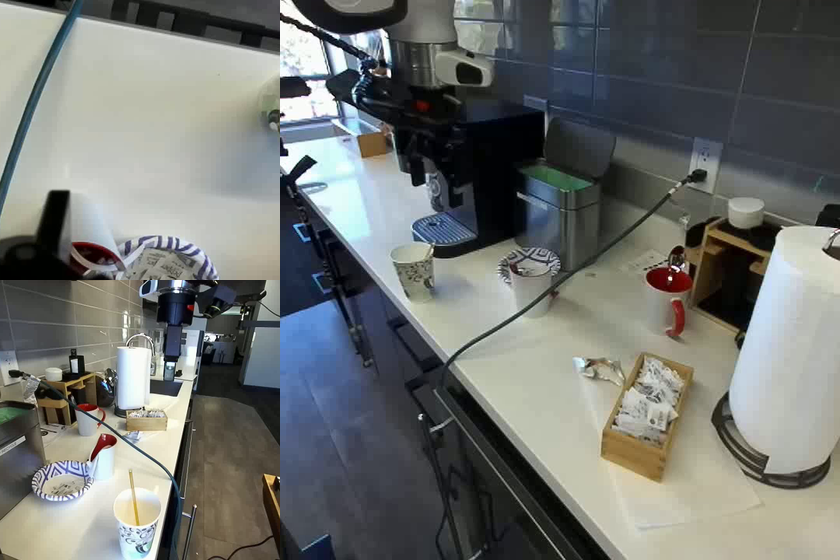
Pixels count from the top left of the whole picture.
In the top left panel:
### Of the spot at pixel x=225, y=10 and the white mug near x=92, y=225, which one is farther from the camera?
The spot at pixel x=225, y=10.

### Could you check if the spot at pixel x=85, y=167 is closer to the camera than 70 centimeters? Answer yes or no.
Yes.

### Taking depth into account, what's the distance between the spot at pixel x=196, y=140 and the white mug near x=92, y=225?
14.2 centimeters.

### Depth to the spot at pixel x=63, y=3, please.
46.9 centimeters.

